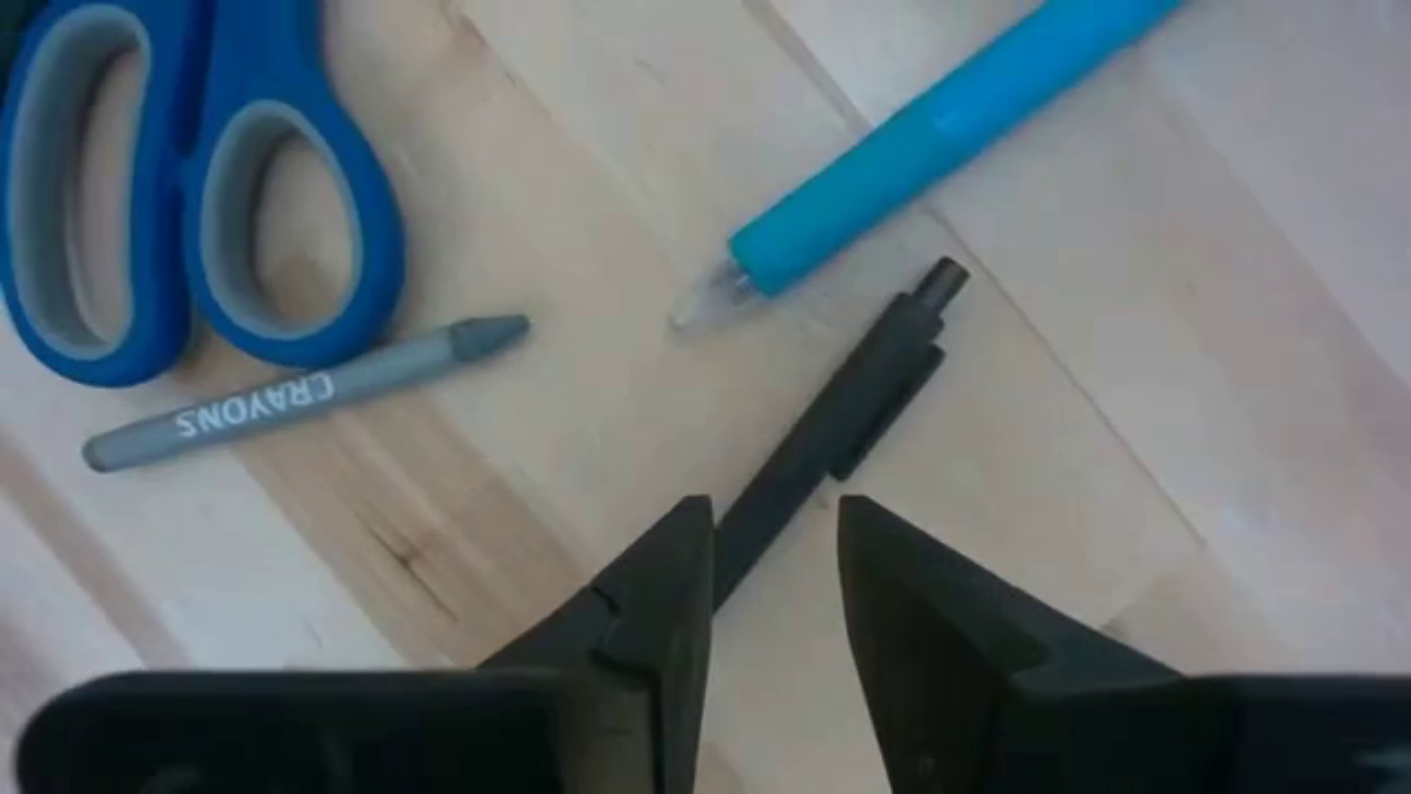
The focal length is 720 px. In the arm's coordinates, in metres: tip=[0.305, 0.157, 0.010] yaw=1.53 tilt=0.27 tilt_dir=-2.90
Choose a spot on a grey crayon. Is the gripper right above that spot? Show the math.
Grey crayon: at (309, 398)
Spot straight below the gripper: (774, 495)
Offset right in the image: about -0.086 m
Offset up in the image: about 0.017 m
Image right, in the arm's axes = (cos(yaw), sin(yaw)) = (cos(1.53), sin(1.53)) = (0.041, 0.999)
Image up, in the arm's axes = (-sin(yaw), cos(yaw)) = (-0.999, 0.041)
Move = offset right * image right + offset up * image up = -0.086 * (0.041, 0.999) + 0.017 * (-0.999, 0.041) = (-0.021, -0.085) m
New position = tip + move = (0.305, 0.157) + (-0.021, -0.085) = (0.284, 0.072) m
Distance to move = sqrt((-0.021)^2 + (-0.085)^2) = 0.088 m
Lined up (within 0.02 m)? 0.088 >= 0.02, so no
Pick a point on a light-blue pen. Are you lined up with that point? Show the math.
Light-blue pen: at (927, 133)
Spot straight below the gripper: (774, 495)
Offset right in the image: about 0.024 m
Offset up in the image: about 0.062 m
Image right, in the arm's axes = (cos(yaw), sin(yaw)) = (cos(1.53), sin(1.53)) = (0.041, 0.999)
Image up, in the arm's axes = (-sin(yaw), cos(yaw)) = (-0.999, 0.041)
Move = offset right * image right + offset up * image up = 0.024 * (0.041, 0.999) + 0.062 * (-0.999, 0.041) = (-0.061, 0.027) m
New position = tip + move = (0.305, 0.157) + (-0.061, 0.027) = (0.244, 0.184) m
Distance to move = sqrt((-0.061)^2 + 0.027^2) = 0.067 m
Lined up (within 0.02 m)? 0.067 >= 0.02, so no
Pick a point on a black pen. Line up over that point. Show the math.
Black pen: at (849, 409)
Spot straight below the gripper: (774, 495)
Offset right in the image: about 0.013 m
Offset up in the image: about 0.016 m
Image right, in the arm's axes = (cos(yaw), sin(yaw)) = (cos(1.53), sin(1.53)) = (0.041, 0.999)
Image up, in the arm's axes = (-sin(yaw), cos(yaw)) = (-0.999, 0.041)
Move = offset right * image right + offset up * image up = 0.013 * (0.041, 0.999) + 0.016 * (-0.999, 0.041) = (-0.015, 0.014) m
New position = tip + move = (0.305, 0.157) + (-0.015, 0.014) = (0.290, 0.171) m
Distance to move = sqrt((-0.015)^2 + 0.014^2) = 0.021 m
Lined up to begin with (within 0.02 m)? 0.021 >= 0.02, so no
